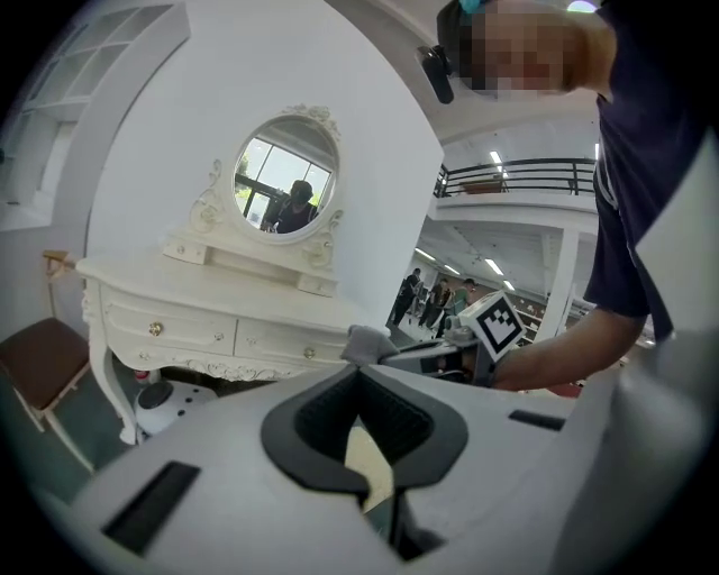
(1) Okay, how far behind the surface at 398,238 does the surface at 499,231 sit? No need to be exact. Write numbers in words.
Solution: sixty-three inches
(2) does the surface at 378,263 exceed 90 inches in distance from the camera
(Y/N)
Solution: N
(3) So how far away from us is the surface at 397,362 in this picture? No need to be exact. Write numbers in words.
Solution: eight inches
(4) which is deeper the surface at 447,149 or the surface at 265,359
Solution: the surface at 447,149
